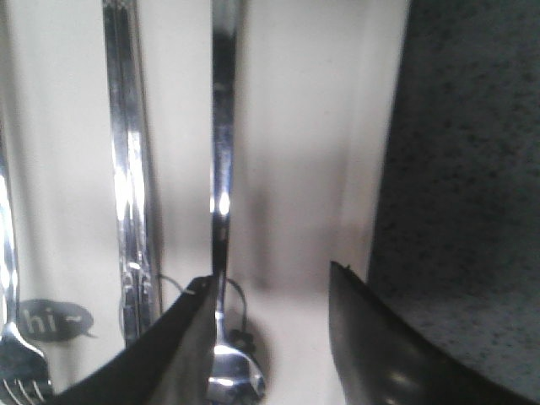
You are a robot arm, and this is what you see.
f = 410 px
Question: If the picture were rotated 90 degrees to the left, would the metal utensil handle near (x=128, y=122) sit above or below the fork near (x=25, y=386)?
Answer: Above.

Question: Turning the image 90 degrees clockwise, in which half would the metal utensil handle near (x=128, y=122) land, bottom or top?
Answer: Top.

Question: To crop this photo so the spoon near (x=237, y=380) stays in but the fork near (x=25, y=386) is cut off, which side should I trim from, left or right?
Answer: Left.

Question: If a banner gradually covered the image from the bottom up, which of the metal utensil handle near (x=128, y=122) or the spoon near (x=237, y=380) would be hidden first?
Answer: The spoon.

